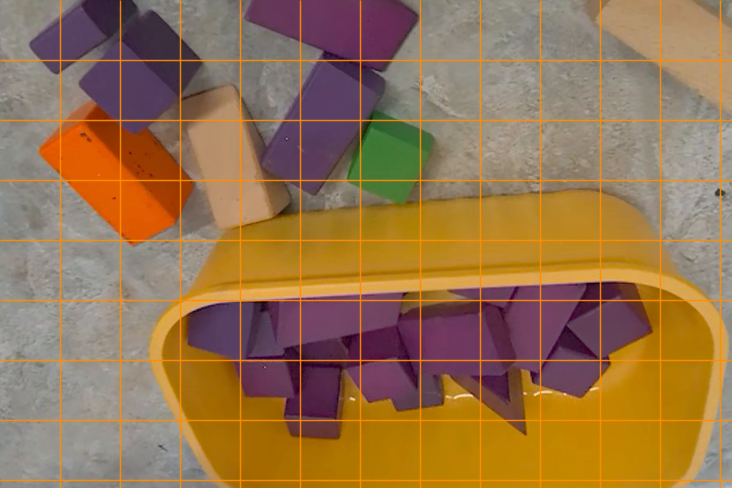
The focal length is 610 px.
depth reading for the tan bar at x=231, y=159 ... 0.275m
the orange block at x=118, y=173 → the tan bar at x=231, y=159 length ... 0.048m
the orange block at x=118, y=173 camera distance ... 0.265m
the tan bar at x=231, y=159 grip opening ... 0.033m
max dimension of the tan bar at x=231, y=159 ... 0.060m
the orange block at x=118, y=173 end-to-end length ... 0.061m
